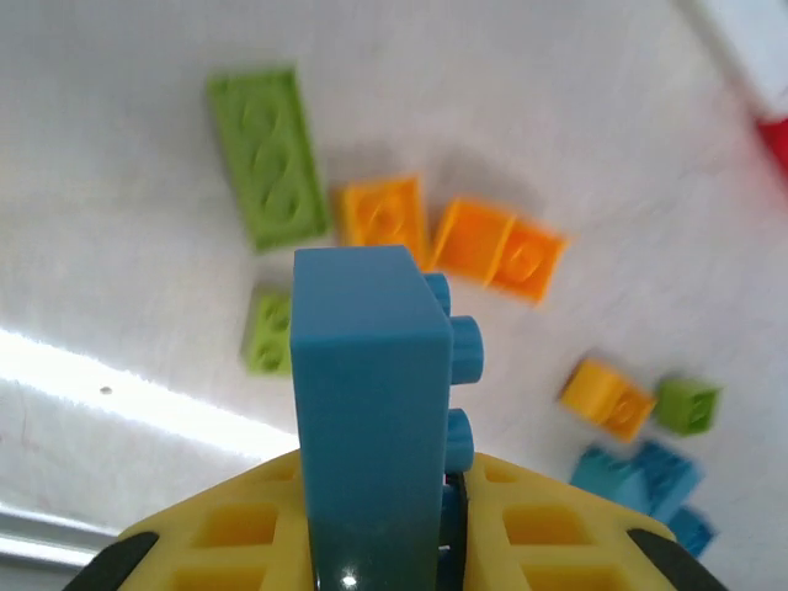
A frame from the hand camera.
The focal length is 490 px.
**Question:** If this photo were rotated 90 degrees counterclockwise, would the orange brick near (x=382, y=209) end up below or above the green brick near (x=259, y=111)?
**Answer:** above

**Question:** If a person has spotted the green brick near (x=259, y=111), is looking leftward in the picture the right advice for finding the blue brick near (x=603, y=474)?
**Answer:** no

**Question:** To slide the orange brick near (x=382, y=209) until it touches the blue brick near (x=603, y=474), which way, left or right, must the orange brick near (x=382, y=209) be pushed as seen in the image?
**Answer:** right

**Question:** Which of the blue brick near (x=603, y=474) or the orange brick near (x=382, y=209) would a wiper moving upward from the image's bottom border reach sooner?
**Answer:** the blue brick

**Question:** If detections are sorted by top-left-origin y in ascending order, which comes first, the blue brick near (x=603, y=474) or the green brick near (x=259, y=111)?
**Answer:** the green brick

